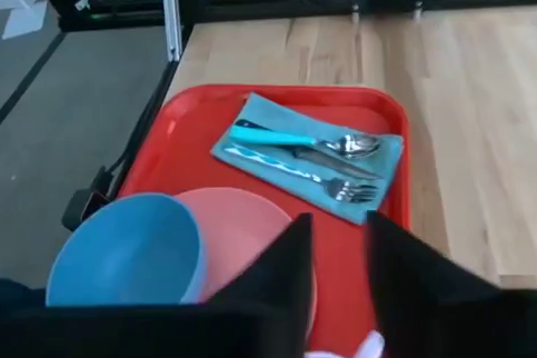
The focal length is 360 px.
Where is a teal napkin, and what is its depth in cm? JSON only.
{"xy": [262, 111], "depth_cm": 51.8}
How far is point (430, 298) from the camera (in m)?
0.066
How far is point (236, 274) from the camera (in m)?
0.391
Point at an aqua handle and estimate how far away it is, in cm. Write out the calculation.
Position in the image: (255, 136)
Opposite edges: (229, 132), (313, 145)
Size in pixels = √((313 - 229)² + (145 - 132)²) = 85 px
True size ≈ 11.1 cm
Distance from the camera = focal length · true size / size in pixels = 360 · 11.1 / 85 = 47.0 cm
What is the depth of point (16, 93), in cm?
205.9
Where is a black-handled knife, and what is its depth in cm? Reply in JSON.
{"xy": [304, 152], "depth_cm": 46.8}
